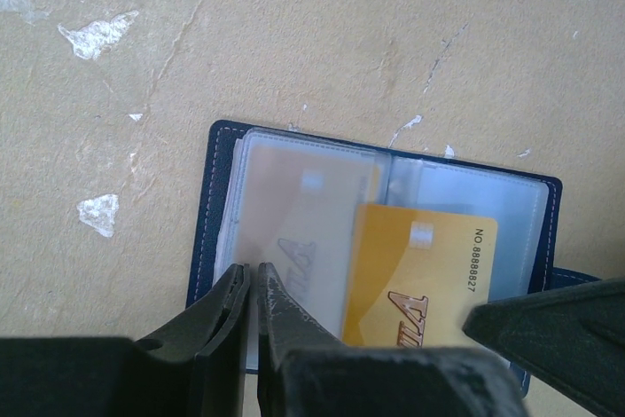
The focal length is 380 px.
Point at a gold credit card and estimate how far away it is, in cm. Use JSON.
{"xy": [420, 270], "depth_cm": 15.0}
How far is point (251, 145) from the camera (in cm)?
15.5
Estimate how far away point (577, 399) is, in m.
0.120
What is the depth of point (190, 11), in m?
0.153
